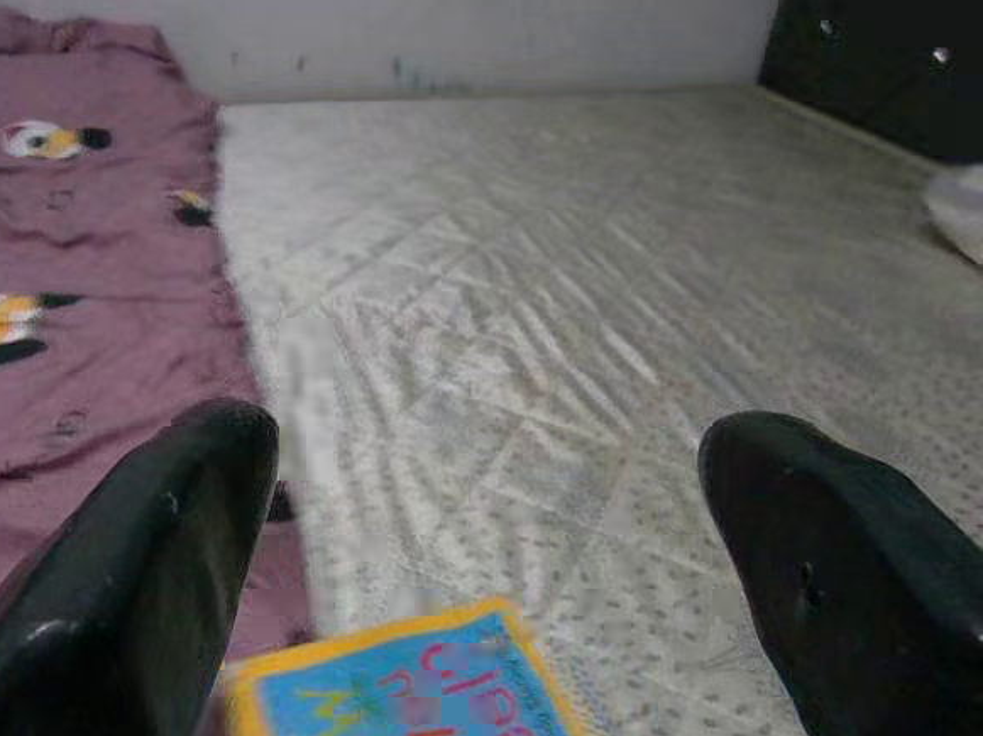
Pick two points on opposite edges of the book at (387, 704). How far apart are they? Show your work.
Real size ≈ 18.8 cm
Opposite edges: (229, 707), (566, 701)
Size in the image = √((566 − 229)² + (707 − 701)²) = 337 px
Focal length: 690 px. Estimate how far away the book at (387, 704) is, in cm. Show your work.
Distance = focal length × real size ÷ size in the image = 690 × 18.8 ÷ 337 = 38.5 cm
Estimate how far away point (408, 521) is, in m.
0.511
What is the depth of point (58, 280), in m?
0.719
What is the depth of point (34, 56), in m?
1.065
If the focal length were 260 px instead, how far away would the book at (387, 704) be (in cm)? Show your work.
Distance = focal length × real size ÷ size in the image = 260 × 18.8 ÷ 337 = 14.5 cm
